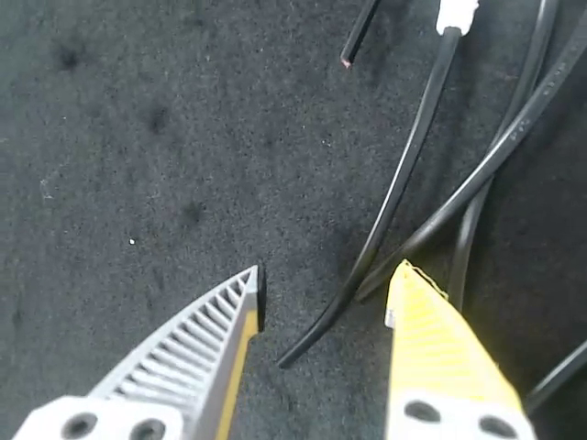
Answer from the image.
The depth at point (259, 77) is sixteen centimetres.
The distance from the camera to point (570, 165) is twelve centimetres.
Looking through the camera, point (277, 382) is about fifteen centimetres away.
The vector from point (120, 412) to point (570, 165) has a length of thirteen centimetres.
